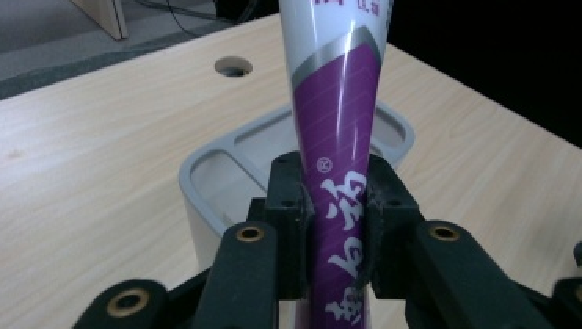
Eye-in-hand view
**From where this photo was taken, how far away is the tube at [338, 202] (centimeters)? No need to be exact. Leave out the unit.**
8

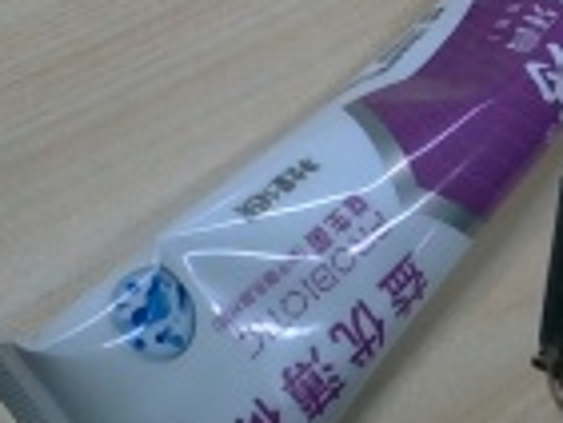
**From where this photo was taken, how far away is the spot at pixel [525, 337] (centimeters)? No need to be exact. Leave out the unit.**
15

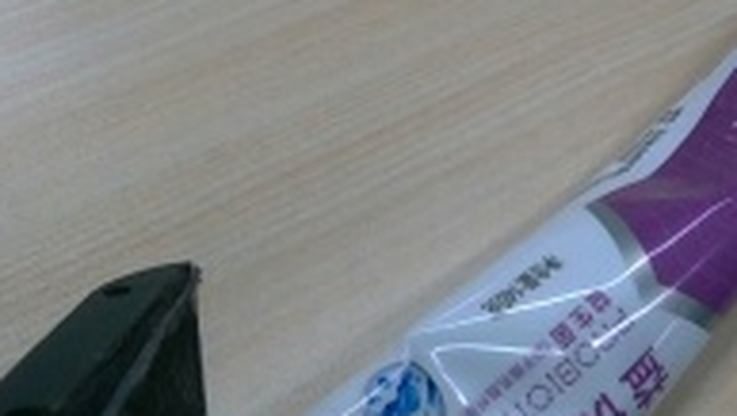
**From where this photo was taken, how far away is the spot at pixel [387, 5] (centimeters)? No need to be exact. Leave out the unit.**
20

